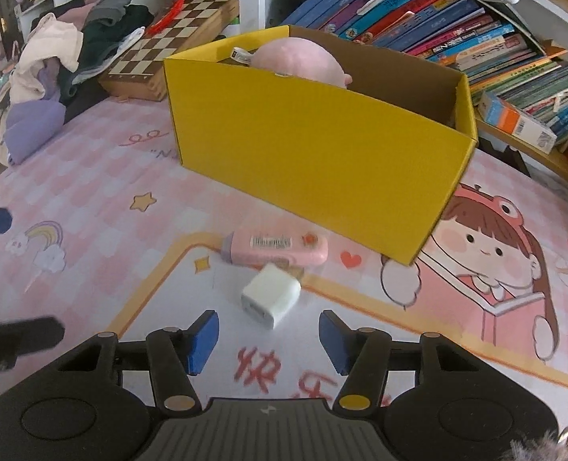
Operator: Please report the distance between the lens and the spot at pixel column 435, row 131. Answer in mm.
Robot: It's roughly 145mm from the lens.
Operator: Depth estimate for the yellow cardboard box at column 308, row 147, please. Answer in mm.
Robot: I'd say 198mm.
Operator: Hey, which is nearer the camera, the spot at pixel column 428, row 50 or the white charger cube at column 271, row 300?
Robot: It's the white charger cube at column 271, row 300.
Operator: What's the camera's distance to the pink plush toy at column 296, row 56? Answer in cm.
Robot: It's about 21.8cm away.
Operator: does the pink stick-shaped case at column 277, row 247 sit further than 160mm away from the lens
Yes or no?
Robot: yes
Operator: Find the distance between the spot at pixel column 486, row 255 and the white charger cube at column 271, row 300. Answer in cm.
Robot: ~21.5cm
